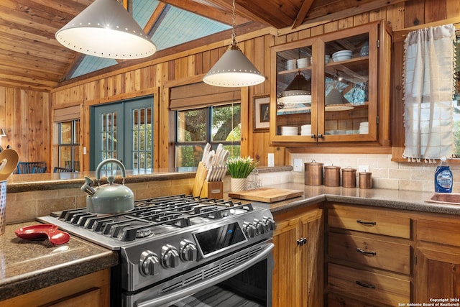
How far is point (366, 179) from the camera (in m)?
2.516
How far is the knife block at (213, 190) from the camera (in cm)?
190.2
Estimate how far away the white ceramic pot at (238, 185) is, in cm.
211.3
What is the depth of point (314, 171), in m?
2.762
